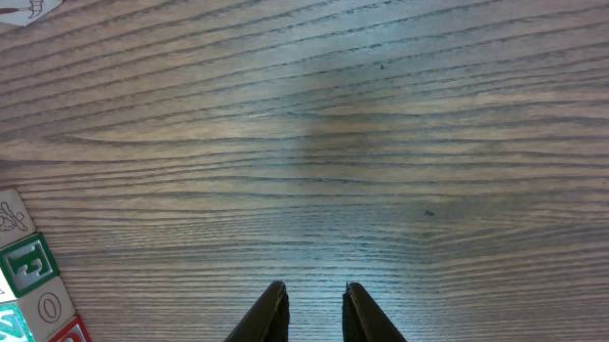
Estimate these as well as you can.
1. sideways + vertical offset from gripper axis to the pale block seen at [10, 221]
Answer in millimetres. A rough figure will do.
left by 182 mm / down by 34 mm
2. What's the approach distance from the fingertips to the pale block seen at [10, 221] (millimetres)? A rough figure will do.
95 mm
